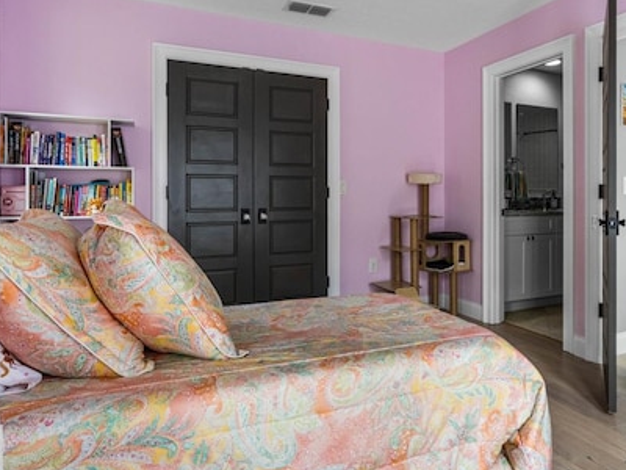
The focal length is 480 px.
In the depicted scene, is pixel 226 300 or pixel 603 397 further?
pixel 226 300

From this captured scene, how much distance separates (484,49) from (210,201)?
2.62 meters

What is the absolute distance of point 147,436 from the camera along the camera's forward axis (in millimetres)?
1292

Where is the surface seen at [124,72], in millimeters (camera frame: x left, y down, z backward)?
(1327, -1170, -3587)

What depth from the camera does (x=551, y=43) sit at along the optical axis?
3.14 meters

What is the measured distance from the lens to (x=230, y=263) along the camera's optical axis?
13.0 ft

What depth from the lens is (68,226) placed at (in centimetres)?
188

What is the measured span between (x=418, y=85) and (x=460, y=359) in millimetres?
3460

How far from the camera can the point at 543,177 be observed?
5001 mm

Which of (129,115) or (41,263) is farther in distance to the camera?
(129,115)

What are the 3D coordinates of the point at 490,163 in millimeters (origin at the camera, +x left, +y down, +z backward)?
(-1531, -612, -3935)

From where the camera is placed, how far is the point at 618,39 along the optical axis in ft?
9.09

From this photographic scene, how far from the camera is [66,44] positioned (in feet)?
11.3

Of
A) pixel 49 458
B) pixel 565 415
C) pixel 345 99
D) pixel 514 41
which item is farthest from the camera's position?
pixel 345 99

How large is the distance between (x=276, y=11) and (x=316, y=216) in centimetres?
168

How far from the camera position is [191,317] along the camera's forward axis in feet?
4.87

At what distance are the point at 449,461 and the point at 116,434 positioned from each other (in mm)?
984

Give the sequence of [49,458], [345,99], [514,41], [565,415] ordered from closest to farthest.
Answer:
[49,458] → [565,415] → [514,41] → [345,99]

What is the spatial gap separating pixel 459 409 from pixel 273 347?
64 cm

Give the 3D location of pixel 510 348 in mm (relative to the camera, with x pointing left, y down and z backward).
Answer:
(-696, 397, -1639)

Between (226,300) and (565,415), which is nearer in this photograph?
(565,415)

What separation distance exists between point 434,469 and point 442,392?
0.25 metres

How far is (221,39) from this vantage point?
12.5 ft
